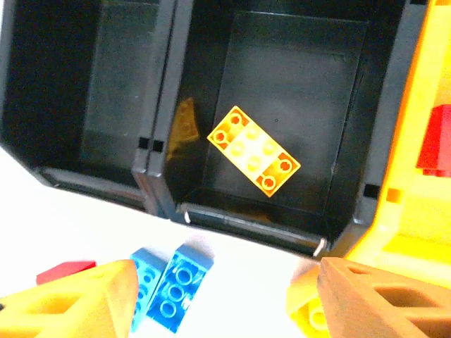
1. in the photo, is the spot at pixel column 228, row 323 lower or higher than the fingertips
Lower.
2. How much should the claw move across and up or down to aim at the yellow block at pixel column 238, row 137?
1.0 centimeters to the right / 0.5 centimeters up.
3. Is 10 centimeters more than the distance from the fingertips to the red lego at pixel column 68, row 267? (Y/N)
N.
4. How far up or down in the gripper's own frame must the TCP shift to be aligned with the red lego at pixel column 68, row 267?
11.9 centimeters down.
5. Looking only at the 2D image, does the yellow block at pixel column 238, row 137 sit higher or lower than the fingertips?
Higher.
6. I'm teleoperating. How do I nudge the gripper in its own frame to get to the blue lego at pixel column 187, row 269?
2.9 centimeters to the left / 9.3 centimeters down / 9.2 centimeters forward.
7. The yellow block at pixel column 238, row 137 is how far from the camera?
19.9 centimeters.
